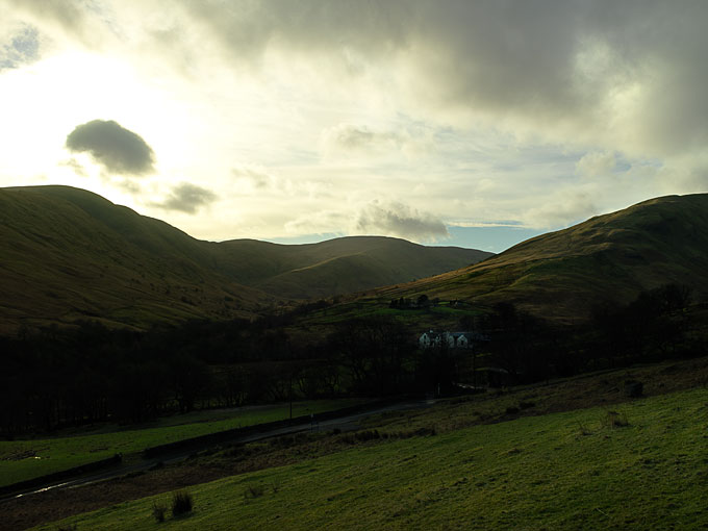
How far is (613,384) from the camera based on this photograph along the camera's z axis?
1569 inches

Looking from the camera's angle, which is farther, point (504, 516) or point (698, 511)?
point (504, 516)

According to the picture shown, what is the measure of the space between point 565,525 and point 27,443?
245ft

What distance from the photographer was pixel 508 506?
15.1m

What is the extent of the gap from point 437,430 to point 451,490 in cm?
1918

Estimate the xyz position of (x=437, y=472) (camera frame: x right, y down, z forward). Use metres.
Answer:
(4.27, 10.54, 22.50)

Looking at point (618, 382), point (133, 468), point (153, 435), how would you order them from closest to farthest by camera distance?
point (618, 382) → point (133, 468) → point (153, 435)

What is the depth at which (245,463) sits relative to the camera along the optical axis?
133 feet

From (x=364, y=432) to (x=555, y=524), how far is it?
103ft

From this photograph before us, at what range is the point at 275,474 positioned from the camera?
3131 cm

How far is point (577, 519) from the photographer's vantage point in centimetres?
1305

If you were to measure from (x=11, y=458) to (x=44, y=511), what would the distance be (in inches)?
987

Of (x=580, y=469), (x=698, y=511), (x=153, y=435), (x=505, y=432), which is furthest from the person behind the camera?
(x=153, y=435)

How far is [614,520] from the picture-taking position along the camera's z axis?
1247 cm

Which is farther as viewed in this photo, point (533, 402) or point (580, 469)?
point (533, 402)

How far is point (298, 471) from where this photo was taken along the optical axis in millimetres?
30828

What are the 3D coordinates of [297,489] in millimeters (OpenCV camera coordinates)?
(-3240, 12812, 25203)

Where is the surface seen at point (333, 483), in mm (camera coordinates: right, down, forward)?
(-1143, 12277, 24844)

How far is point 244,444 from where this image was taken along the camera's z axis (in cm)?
5197

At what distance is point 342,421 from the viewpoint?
6438cm

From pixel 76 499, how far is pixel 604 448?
40011 mm

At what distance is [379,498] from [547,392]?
35468mm

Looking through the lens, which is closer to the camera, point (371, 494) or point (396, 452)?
point (371, 494)
